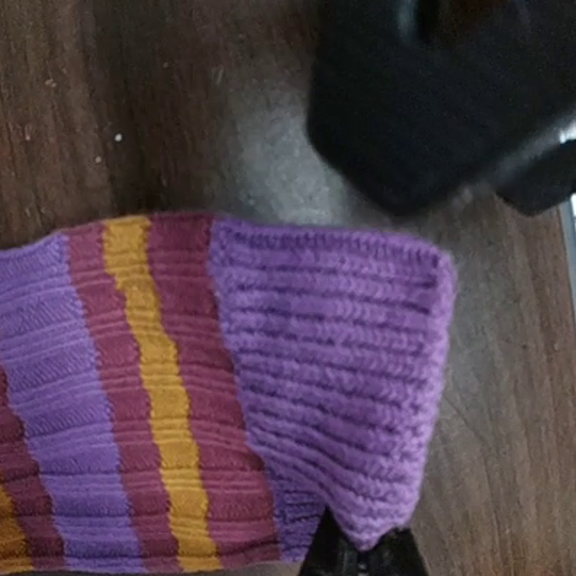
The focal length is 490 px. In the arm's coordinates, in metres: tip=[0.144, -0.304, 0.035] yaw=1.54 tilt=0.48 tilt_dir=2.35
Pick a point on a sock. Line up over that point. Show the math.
Sock: at (134, 393)
Going straight down, the gripper lands at: (322, 460)
Gap right in the image ≈ -0.045 m
Gap up in the image ≈ 0.027 m
Image right, in the arm's axes = (cos(yaw), sin(yaw)) = (cos(1.54), sin(1.54)) = (0.031, 1.000)
Image up, in the arm's axes = (-sin(yaw), cos(yaw)) = (-1.000, 0.031)
Move = gap right · image right + gap up · image up = -0.045 · (0.031, 1.000) + 0.027 · (-1.000, 0.031) = (-0.028, -0.044) m
Target = tip + move = (0.144, -0.304) + (-0.028, -0.044) = (0.116, -0.348) m
Length of the move = √((-0.028)² + (-0.044)²) = 0.052 m
Lined up to begin with (within 0.02 m)? 0.052 ≥ 0.02, so no
